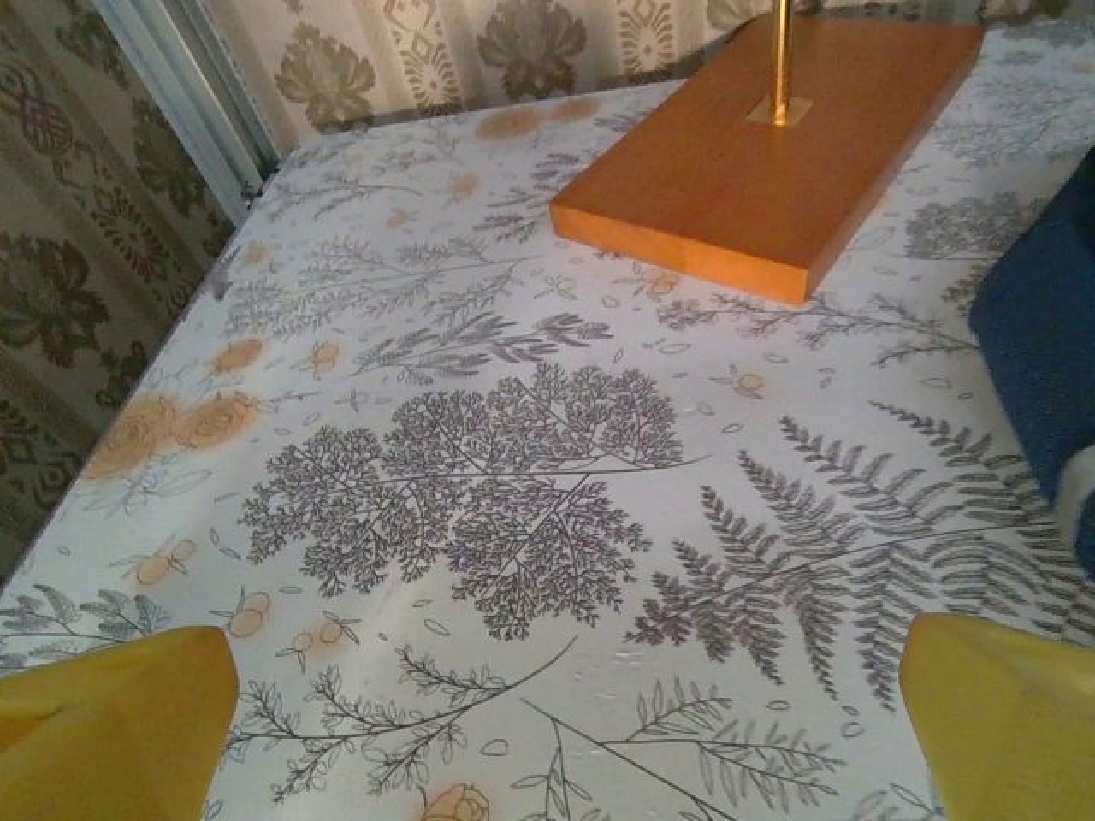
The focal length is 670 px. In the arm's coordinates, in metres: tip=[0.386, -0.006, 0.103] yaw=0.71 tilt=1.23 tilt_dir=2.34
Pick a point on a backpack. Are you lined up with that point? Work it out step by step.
Backpack: at (1044, 334)
Spot straight below the gripper: (630, 809)
Error right in the image: about 0.127 m
Error up in the image: about 0.100 m
Image right, in the arm's axes = (cos(yaw), sin(yaw)) = (cos(0.71), sin(0.71)) = (0.758, 0.652)
Image up, in the arm's axes = (-sin(yaw), cos(yaw)) = (-0.652, 0.758)
Move = error right * image right + error up * image up = 0.127 * (0.758, 0.652) + 0.100 * (-0.652, 0.758) = (0.031, 0.159) m
New position = tip + move = (0.386, -0.006) + (0.031, 0.159) = (0.417, 0.153) m
Distance to move = sqrt(0.031^2 + 0.159^2) = 0.162 m
Lined up (within 0.02 m)? 0.162 >= 0.02, so no
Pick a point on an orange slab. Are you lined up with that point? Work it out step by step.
Orange slab: at (719, 171)
Spot straight below the gripper: (630, 809)
Error right in the image: about 0.062 m
Error up in the image: about 0.237 m
Image right, in the arm's axes = (cos(yaw), sin(yaw)) = (cos(0.71), sin(0.71)) = (0.758, 0.652)
Image up, in the arm's axes = (-sin(yaw), cos(yaw)) = (-0.652, 0.758)
Move = error right * image right + error up * image up = 0.062 * (0.758, 0.652) + 0.237 * (-0.652, 0.758) = (-0.108, 0.220) m
New position = tip + move = (0.386, -0.006) + (-0.108, 0.220) = (0.278, 0.214) m
Distance to move = sqrt((-0.108)^2 + 0.220^2) = 0.245 m
Lined up (within 0.02 m)? 0.245 >= 0.02, so no
